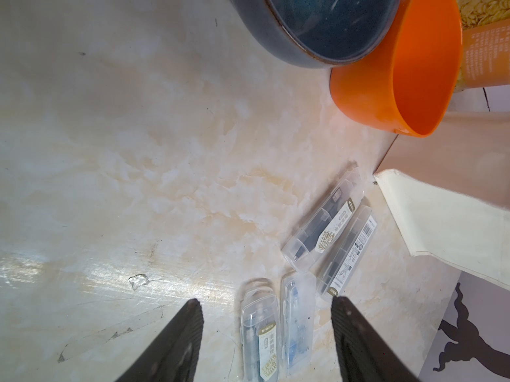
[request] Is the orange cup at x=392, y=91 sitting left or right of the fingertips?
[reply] I'd say right.
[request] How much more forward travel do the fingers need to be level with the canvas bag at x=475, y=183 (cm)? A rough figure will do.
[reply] 14 centimetres more.
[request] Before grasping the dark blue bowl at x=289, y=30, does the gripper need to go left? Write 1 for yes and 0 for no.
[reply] 0
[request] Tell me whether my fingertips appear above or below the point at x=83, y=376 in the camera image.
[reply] In the camera image, the fingertips are above the point at x=83, y=376.
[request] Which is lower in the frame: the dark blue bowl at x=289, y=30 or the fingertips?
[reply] In the frame, the fingertips appear lower than the dark blue bowl at x=289, y=30.
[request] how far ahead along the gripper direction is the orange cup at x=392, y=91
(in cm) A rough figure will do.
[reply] Roughly 12 centimetres ahead of the tips.
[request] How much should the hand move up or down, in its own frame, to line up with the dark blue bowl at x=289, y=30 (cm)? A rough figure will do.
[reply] Shift 11 centimetres up.
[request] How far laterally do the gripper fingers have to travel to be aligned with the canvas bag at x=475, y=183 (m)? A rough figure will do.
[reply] For the canvas bag at x=475, y=183: 0.22 metres right.
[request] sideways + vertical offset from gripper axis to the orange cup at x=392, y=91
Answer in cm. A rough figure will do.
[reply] The gripper should go 10 centimetres right and 7 centimetres up.
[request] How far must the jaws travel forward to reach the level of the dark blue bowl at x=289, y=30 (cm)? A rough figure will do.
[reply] About 9 centimetres along the axis.
